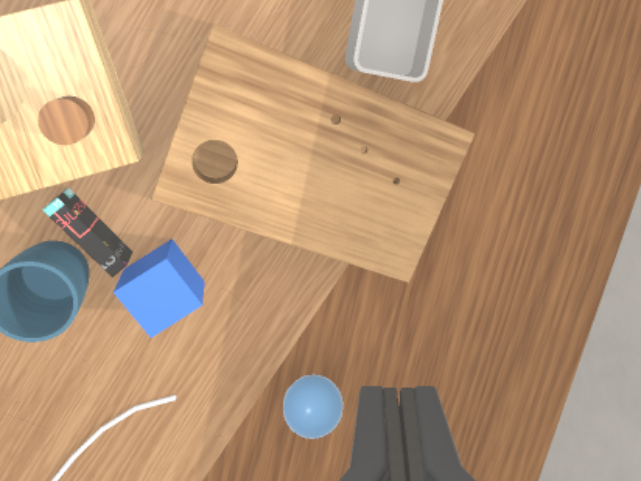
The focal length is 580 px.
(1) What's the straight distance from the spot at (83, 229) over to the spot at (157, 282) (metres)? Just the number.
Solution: 0.050
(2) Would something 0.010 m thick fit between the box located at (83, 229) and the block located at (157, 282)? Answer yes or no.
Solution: no
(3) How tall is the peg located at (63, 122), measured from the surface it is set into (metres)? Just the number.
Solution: 0.016
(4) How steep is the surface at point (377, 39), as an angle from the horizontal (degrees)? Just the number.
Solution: 0
